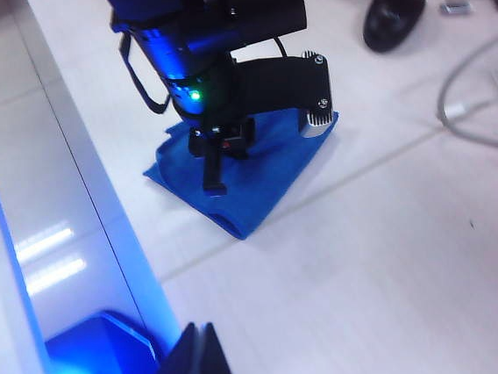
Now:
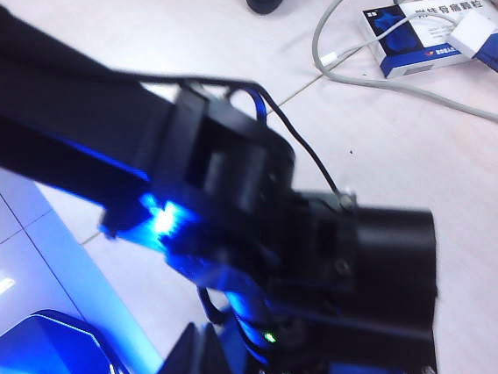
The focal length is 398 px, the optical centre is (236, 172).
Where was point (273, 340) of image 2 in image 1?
moved
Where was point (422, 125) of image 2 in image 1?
out of view
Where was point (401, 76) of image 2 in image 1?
out of view
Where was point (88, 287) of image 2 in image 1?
[152, 295]
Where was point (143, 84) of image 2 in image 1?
moved
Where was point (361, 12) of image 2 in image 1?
out of view
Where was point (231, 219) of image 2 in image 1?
moved
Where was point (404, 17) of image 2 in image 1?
out of view
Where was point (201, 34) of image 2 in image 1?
hidden
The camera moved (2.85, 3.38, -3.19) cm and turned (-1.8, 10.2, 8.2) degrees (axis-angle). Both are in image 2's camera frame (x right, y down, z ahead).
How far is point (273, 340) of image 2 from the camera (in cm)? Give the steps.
Match in image 1: it moved, so can't triangulate
Estimated depth ≈ 24.4 cm
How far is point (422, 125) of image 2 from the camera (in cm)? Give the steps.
Match in image 1: out of view, so can't triangulate
Estimated depth ≈ 48.2 cm
